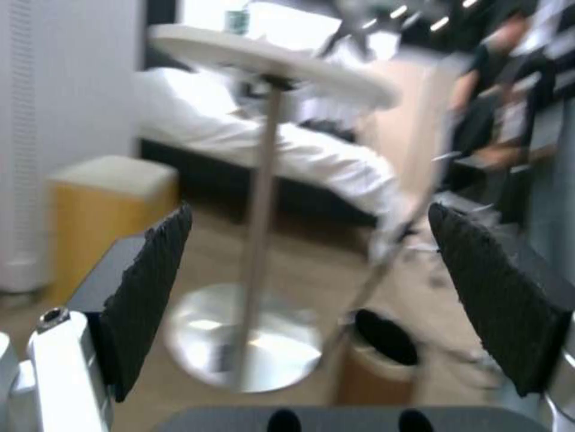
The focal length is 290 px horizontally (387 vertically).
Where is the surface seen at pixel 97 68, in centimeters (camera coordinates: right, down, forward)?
(-67.8, -38.7, 101.1)

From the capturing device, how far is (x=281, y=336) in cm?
106.3

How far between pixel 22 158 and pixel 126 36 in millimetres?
493

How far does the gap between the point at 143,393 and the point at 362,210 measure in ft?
4.88

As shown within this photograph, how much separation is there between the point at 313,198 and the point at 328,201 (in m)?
0.10

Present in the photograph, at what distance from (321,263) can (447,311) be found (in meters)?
0.69

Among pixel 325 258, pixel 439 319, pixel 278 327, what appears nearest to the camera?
pixel 278 327

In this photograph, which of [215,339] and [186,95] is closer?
[215,339]

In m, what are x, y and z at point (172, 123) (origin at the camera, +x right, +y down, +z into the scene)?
(-0.756, -0.440, 1.849)

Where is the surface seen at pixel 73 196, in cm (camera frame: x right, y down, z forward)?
(-53.1, -3.5, 70.5)

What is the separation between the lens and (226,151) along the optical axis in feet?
6.22

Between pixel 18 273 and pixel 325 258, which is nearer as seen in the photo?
pixel 18 273

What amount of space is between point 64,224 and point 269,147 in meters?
0.55

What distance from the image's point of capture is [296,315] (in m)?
1.20

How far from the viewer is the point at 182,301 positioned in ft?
3.62

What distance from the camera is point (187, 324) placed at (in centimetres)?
101.0

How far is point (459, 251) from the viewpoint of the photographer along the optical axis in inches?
4.19

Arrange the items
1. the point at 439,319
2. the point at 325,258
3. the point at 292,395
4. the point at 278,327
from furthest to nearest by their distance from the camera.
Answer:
1. the point at 325,258
2. the point at 439,319
3. the point at 278,327
4. the point at 292,395

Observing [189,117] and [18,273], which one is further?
[189,117]

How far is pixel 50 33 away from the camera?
83.5 centimetres

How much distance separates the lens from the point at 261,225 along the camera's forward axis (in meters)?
0.94

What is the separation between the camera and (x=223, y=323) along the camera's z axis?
1063 mm

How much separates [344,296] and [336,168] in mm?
635
